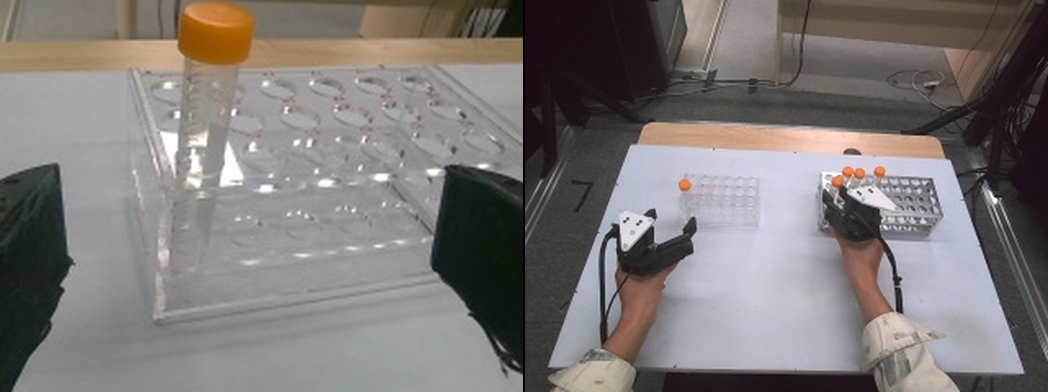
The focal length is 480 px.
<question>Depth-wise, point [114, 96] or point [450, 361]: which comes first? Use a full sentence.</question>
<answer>For point [114, 96] versus point [450, 361], closer to the camera is point [450, 361].</answer>
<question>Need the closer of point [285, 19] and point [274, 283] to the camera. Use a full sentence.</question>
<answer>When point [285, 19] and point [274, 283] are compared by distance to the camera, the closer is point [274, 283].</answer>
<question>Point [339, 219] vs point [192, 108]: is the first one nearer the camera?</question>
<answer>No.</answer>
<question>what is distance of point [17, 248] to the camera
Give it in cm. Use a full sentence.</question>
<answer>In this image, the depth of point [17, 248] is roughly 7.0 centimetres.</answer>
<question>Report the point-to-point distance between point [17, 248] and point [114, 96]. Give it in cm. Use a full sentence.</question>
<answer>A straight line from point [17, 248] to point [114, 96] would be 26.6 centimetres long.</answer>
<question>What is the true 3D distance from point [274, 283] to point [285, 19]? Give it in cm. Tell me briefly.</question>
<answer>distance from point [274, 283] to point [285, 19] is roughly 236.6 centimetres</answer>
